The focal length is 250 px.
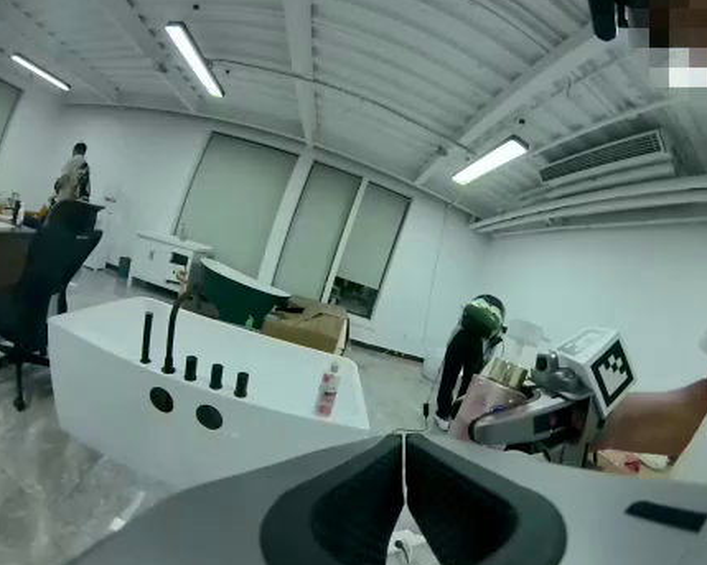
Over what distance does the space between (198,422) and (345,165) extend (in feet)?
12.334

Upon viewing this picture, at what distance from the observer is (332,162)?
374.7 centimetres

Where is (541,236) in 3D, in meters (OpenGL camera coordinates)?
(2.406, 0.692, -2.701)

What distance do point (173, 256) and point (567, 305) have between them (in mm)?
4817

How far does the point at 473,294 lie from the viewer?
3903mm

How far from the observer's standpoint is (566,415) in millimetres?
162

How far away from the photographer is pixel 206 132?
3.561 metres

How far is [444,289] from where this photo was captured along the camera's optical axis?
387.8cm

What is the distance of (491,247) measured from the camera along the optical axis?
3.745 metres

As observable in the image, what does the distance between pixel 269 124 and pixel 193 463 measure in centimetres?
399.9

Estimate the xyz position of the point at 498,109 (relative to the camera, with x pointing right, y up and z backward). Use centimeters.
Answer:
(103.2, 138.7, -155.8)

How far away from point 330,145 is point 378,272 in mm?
2010

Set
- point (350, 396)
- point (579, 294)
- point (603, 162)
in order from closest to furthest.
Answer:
point (350, 396)
point (603, 162)
point (579, 294)

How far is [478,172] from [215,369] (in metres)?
2.752

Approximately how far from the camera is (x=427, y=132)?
259.1cm

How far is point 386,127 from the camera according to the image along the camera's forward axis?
2824mm

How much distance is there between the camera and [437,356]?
3.160 m

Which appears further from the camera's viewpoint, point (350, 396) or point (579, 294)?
point (579, 294)

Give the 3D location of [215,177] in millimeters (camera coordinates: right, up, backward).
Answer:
(-2128, 1627, -3641)

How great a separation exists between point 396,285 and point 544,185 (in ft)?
8.054

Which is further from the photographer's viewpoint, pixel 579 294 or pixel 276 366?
pixel 579 294

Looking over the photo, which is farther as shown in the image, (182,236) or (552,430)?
(182,236)

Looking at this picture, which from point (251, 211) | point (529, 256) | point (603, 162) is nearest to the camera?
point (603, 162)
